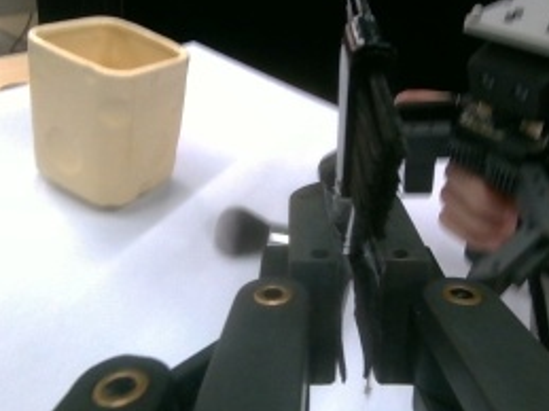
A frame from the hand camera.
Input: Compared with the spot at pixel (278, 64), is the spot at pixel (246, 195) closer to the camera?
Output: Yes.
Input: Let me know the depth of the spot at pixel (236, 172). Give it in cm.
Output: ~41.6 centimetres.
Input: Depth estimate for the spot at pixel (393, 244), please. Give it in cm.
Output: ~7.9 centimetres.
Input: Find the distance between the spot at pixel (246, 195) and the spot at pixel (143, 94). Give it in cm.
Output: ~13.2 centimetres.
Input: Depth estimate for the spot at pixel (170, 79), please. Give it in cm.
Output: ~31.1 centimetres.
